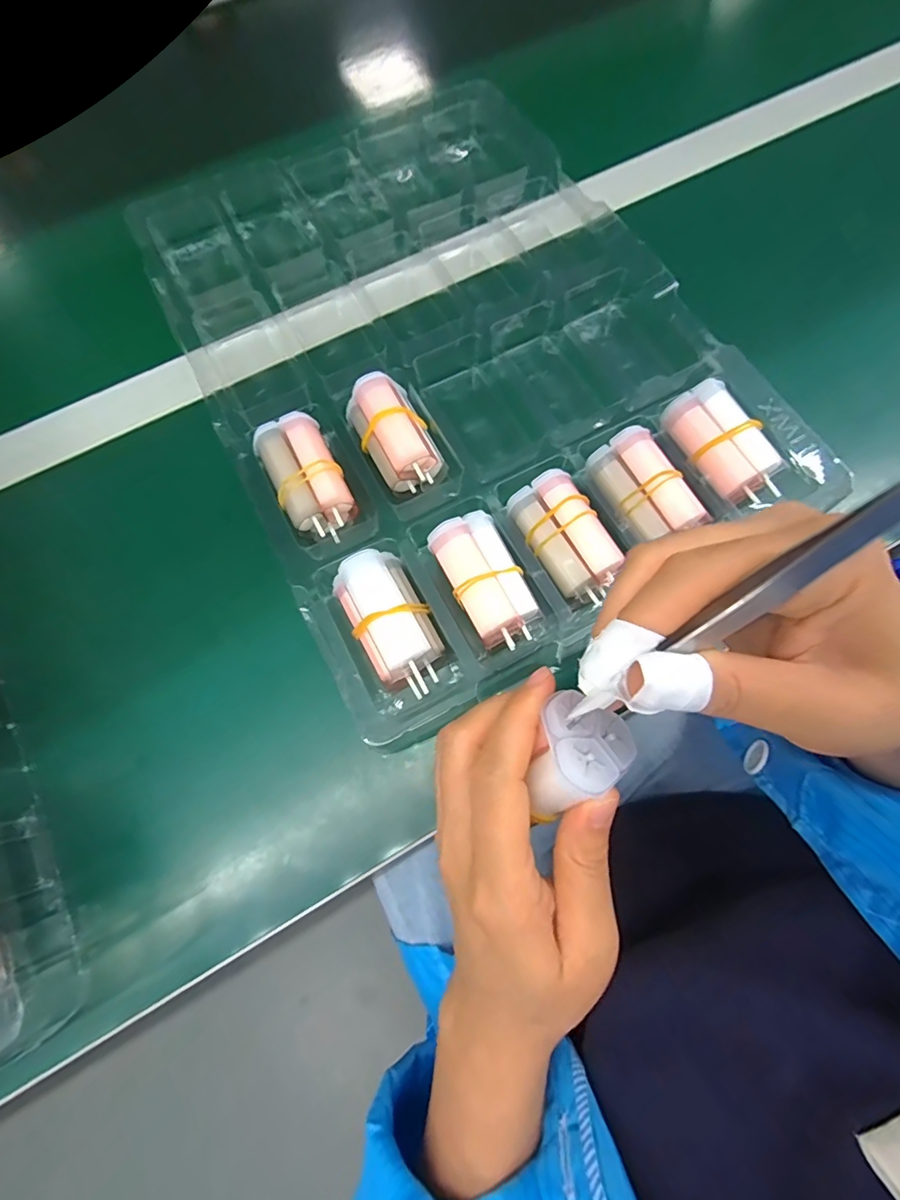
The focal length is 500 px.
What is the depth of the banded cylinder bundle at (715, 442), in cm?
26.6
